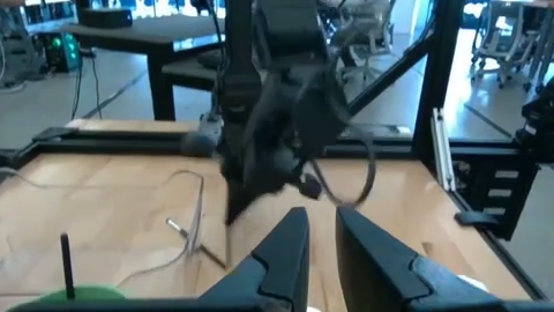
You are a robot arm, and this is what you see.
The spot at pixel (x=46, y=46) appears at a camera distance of 426.7cm.
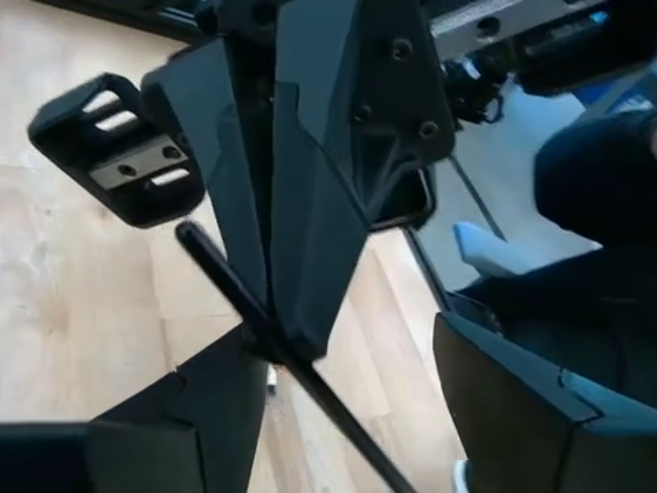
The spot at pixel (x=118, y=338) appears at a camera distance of 22.9cm.
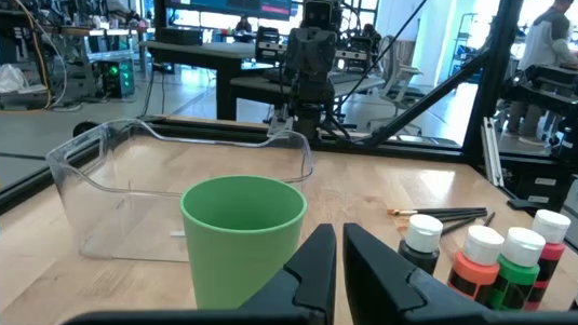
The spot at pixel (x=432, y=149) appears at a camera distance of 75.9cm.
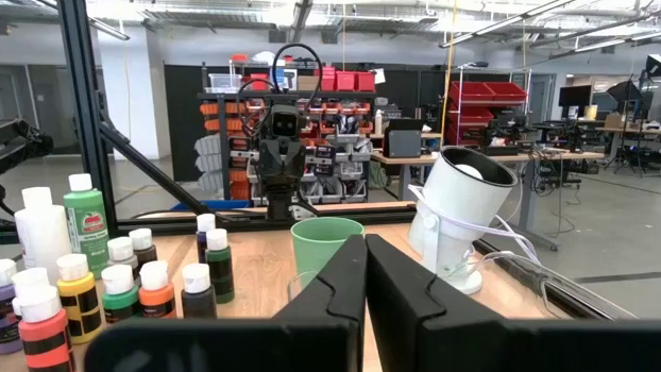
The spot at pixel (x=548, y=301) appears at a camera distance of 46.0cm.
